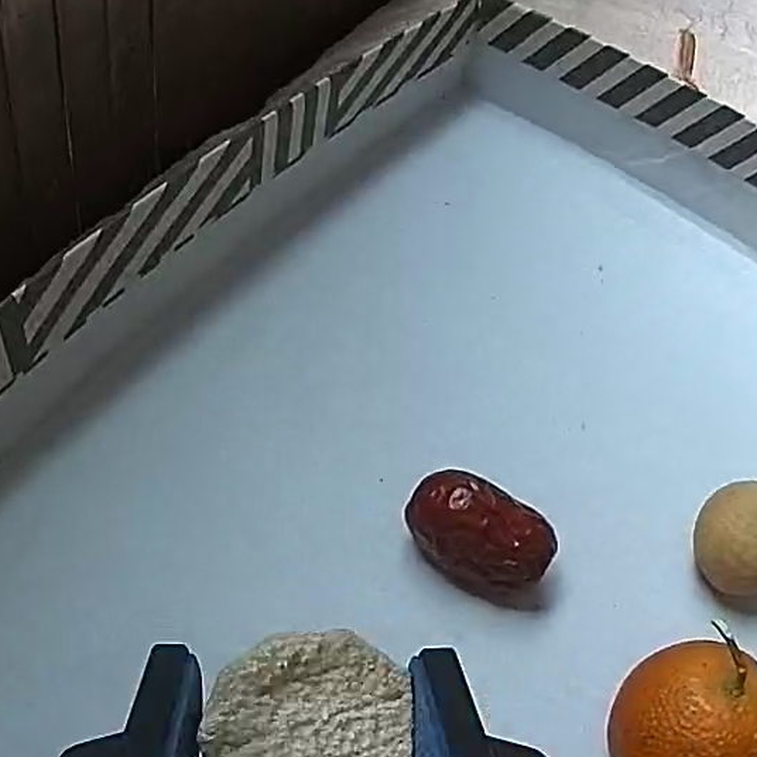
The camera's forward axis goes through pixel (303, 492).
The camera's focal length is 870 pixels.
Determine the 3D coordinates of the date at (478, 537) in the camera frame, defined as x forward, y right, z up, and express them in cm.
[15.3, 3.2, -1.2]
